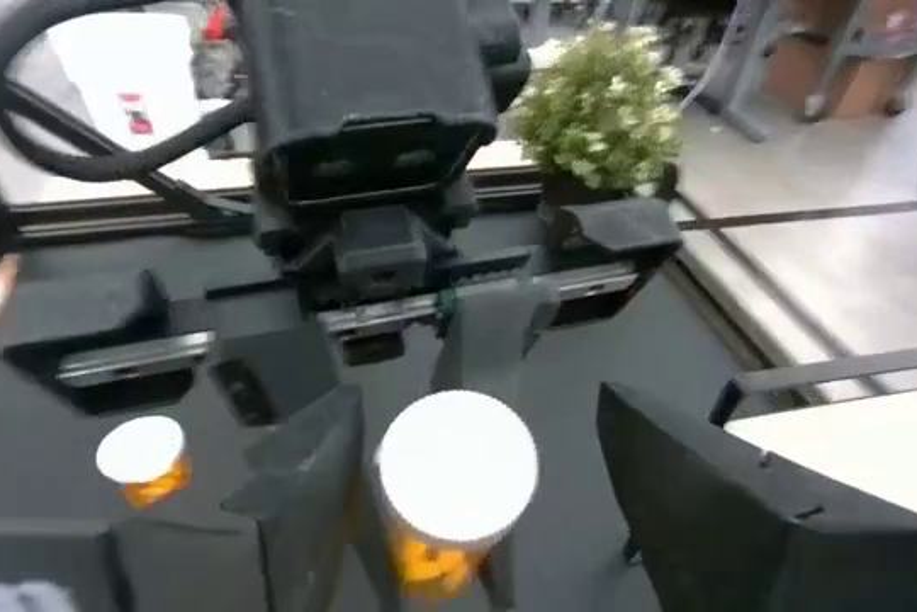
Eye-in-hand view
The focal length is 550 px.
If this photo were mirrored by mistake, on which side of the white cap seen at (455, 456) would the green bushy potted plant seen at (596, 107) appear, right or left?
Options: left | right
left
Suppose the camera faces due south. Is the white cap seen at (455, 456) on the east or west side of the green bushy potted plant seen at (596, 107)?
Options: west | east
east
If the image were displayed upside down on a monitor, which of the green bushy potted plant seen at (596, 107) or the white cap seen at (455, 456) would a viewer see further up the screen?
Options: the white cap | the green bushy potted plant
the white cap
